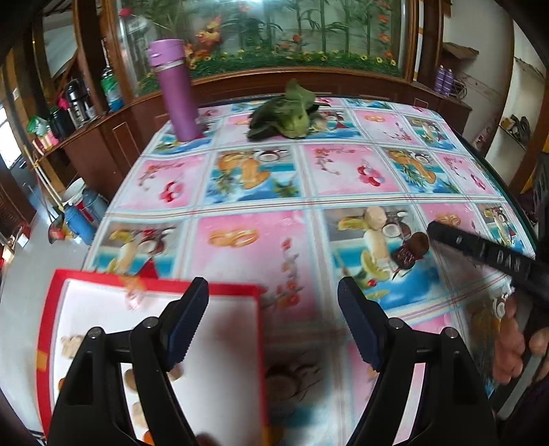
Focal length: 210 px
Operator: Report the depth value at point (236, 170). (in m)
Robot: 0.299 metres, roughly.
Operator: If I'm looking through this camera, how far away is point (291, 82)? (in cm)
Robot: Point (291, 82) sits about 29.1 centimetres away.
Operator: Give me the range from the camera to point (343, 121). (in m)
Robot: Somewhere near 0.388 metres.
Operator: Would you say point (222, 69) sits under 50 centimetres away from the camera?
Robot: No
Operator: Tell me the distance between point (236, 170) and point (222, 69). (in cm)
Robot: Roughly 103.2 centimetres.
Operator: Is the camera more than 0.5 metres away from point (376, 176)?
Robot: No
